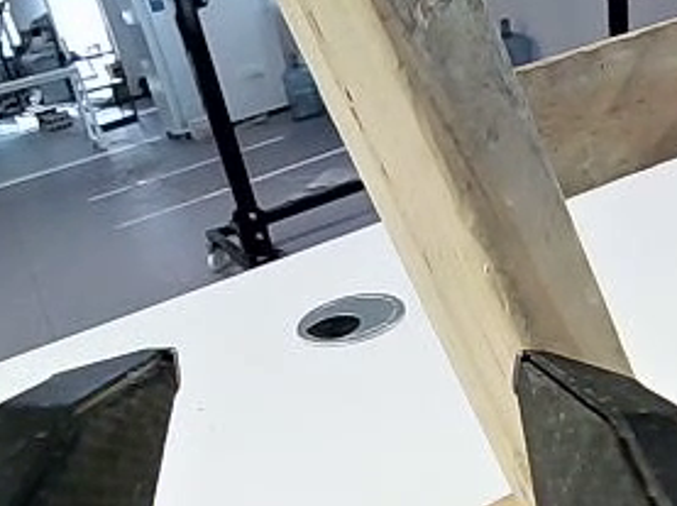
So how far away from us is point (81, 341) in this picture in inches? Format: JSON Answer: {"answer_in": 17.6}
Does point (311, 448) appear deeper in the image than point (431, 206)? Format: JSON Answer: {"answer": true}
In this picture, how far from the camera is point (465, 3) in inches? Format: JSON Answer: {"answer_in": 4.3}
